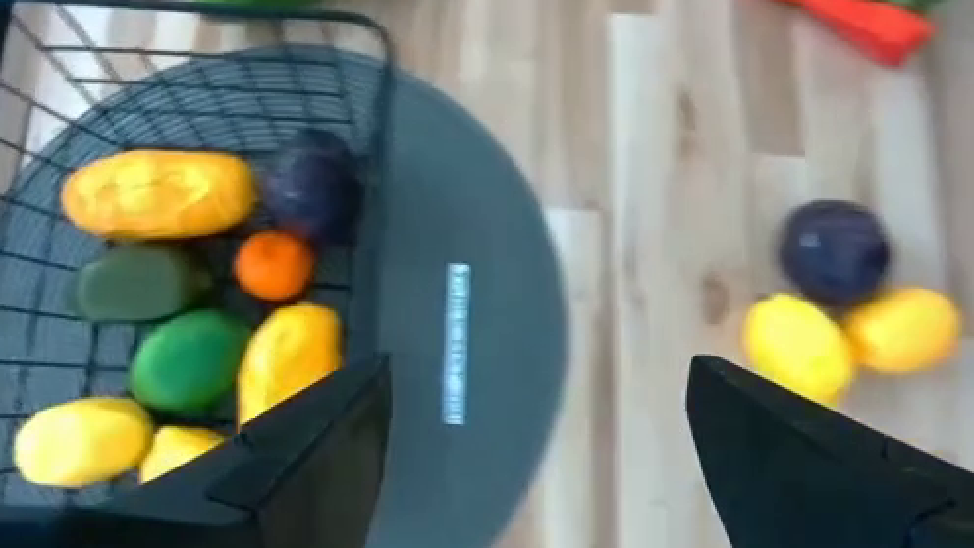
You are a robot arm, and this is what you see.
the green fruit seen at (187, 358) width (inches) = 2
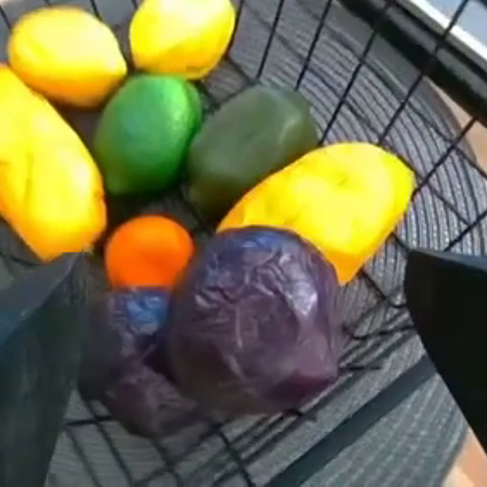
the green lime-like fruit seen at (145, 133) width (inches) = 2
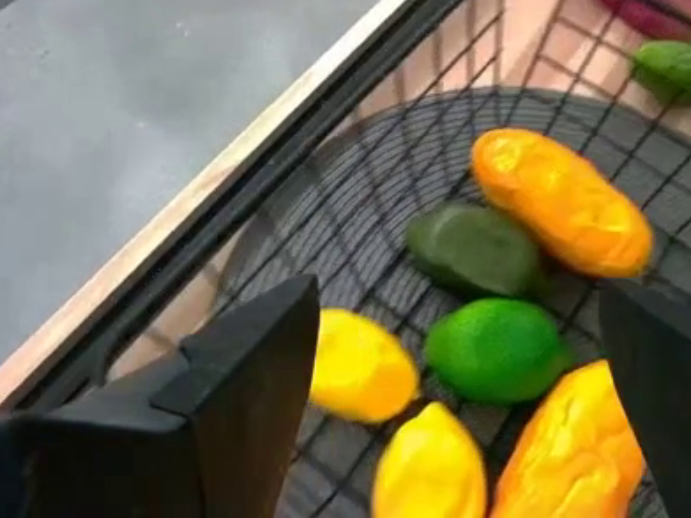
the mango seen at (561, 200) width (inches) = 2
